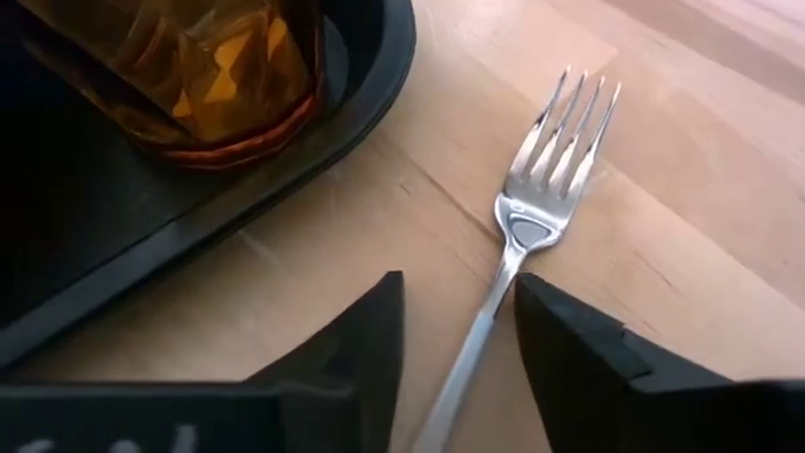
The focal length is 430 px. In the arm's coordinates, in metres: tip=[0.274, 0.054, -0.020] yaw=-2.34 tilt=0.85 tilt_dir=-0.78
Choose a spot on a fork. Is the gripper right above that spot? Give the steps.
Fork: pixel (535, 239)
Going straight down, the gripper lands at: (463, 294)
Gap right in the picture ≈ 0.021 m
Gap up in the picture ≈ 0.016 m
Picture right, in the arm's axes = (cos(yaw), sin(yaw)) = (cos(-2.34), sin(-2.34)) = (-0.696, -0.718)
Picture up, in the arm's axes = (-sin(yaw), cos(yaw)) = (0.718, -0.696)
Move = gap right * picture right + gap up * picture up = 0.021 * (-0.696, -0.718) + 0.016 * (0.718, -0.696) = (-0.003, -0.026) m
Goal = tip + move = (0.274, 0.054) + (-0.003, -0.026) = (0.271, 0.028) m
Distance to move = sqrt((-0.003)^2 + (-0.026)^2) = 0.026 m
Lined up (within 0.02 m)? 0.026 >= 0.02, so no
